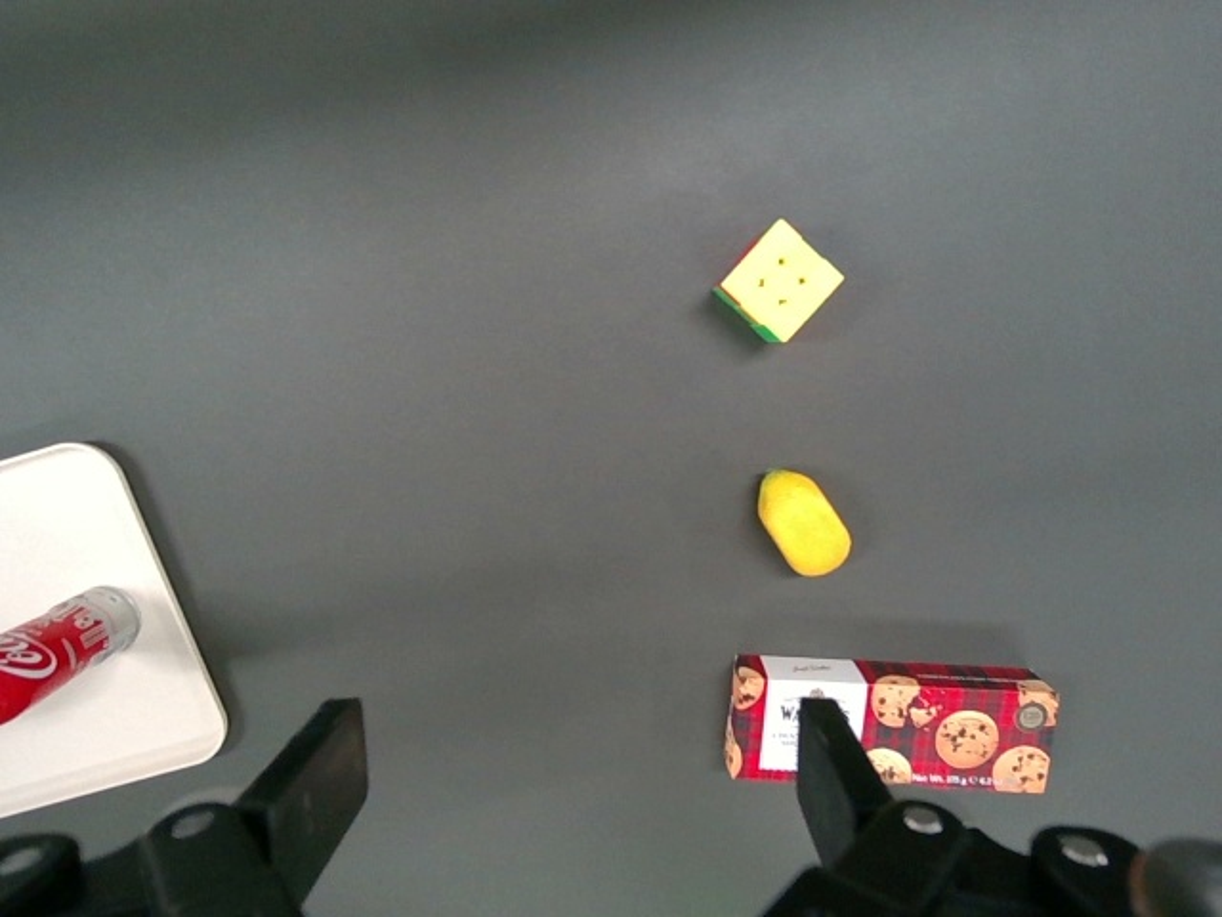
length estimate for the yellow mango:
8.1 centimetres
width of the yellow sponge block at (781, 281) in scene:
5.6 centimetres
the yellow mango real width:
4.5 centimetres
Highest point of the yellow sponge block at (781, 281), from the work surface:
5.6 centimetres
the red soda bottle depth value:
47.3 centimetres
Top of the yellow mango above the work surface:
4.8 centimetres
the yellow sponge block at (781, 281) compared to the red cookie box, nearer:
the yellow sponge block
